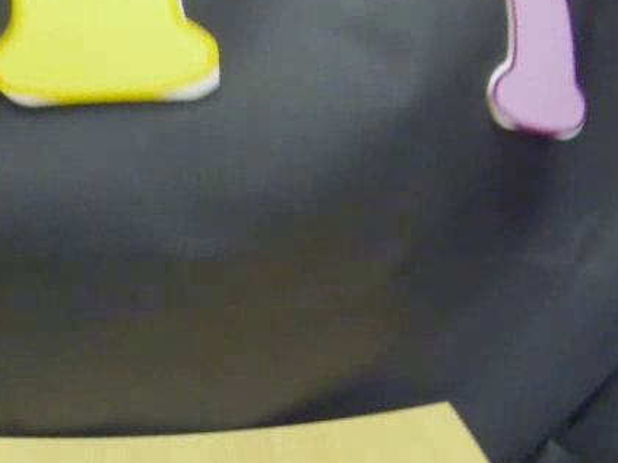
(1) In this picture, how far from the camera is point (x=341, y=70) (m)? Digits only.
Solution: 0.341
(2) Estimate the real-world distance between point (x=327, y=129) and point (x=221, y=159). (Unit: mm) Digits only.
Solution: 87
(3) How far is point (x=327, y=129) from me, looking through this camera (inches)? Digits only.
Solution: 13.9
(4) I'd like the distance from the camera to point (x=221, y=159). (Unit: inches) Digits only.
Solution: 13.1
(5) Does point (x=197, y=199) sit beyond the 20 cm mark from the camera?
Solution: Yep
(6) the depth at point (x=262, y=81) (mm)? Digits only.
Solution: 324
